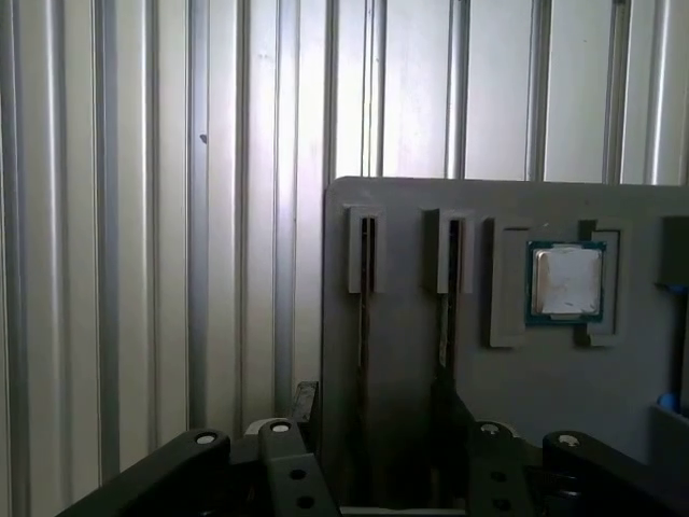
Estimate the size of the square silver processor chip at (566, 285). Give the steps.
Physical size ≈ 3.3 cm
Edges: (566, 245), (566, 318)
Size in pixels = 318 − 245 = 73 px
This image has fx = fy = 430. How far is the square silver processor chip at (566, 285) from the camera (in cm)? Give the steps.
Depth = focal length × physical size / size in pixels = 430 × 3.3 / 73 = 19.4 cm
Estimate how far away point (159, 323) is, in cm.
19.4
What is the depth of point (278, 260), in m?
0.20
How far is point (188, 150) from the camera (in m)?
0.19
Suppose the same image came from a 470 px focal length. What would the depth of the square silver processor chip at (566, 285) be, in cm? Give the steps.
Depth = focal length × physical size / size in pixels = 470 × 3.3 / 73 = 21.2 cm
